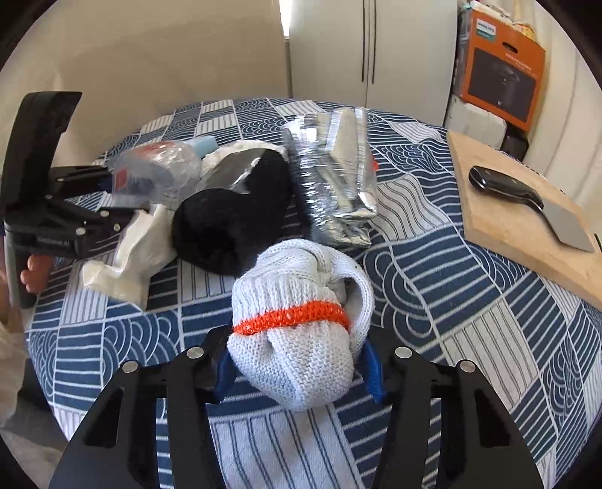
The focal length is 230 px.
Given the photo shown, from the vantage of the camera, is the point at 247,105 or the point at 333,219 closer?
the point at 333,219

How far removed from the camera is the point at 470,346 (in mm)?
103

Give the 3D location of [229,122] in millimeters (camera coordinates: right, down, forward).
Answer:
(-111, -220, 341)

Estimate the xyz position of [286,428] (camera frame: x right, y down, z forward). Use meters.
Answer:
(-0.004, 0.086, 0.089)

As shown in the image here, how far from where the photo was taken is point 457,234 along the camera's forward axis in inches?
6.26

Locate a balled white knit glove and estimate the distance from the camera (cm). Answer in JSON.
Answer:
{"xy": [297, 320], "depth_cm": 7.7}

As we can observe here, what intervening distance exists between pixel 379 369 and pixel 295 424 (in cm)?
5.6

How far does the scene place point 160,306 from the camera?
0.14m

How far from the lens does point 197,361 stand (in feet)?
0.23

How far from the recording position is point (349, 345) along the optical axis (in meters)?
0.08

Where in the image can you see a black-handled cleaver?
(528,200)

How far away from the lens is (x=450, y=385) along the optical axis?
5.7 cm

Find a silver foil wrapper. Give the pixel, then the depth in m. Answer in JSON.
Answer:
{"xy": [334, 176], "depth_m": 0.121}

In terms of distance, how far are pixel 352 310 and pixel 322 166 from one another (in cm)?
7.6

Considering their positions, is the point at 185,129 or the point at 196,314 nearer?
the point at 196,314

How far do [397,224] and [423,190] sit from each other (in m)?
0.07

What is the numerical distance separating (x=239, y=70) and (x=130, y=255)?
79.8cm

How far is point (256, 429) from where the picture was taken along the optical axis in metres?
0.09

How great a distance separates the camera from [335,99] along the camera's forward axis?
1.21m

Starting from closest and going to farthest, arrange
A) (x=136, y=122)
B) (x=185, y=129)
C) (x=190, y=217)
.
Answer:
(x=190, y=217)
(x=185, y=129)
(x=136, y=122)
